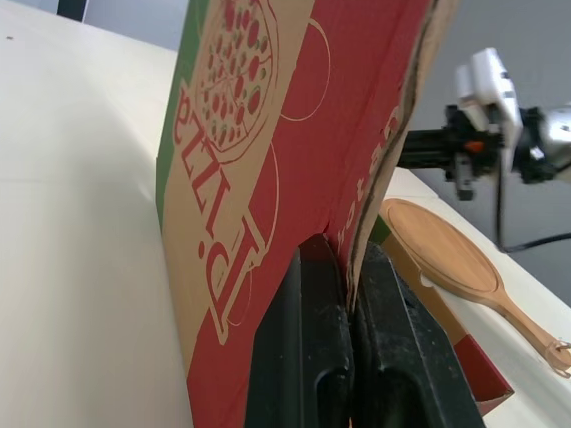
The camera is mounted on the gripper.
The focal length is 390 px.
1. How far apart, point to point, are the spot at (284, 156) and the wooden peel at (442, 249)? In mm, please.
roughly 467 millimetres
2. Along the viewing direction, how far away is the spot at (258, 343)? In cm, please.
roughly 6.5 centimetres
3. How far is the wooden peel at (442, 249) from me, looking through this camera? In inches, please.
roughly 21.0 inches
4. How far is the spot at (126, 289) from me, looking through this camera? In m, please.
roughly 0.251 metres
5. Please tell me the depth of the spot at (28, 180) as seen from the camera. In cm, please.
roughly 29.0 centimetres
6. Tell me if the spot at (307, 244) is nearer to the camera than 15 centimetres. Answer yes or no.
yes
